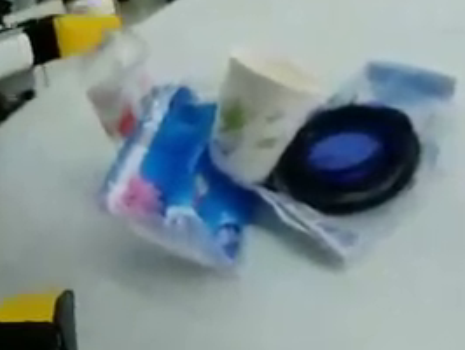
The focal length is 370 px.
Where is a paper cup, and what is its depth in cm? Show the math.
Pixel: (266, 97)
Edge pixels: (215, 165), (287, 63)
Size in pixels = sqrt((287 - 215)^2 + (165 - 63)^2) = 125 px
Real size ≈ 8.8 cm
Distance from the camera = focal length * real size / size in pixels = 370 * 8.8 / 125 = 26.0 cm
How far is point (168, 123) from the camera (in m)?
0.265
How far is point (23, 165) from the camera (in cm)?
40.5
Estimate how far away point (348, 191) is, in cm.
25.5
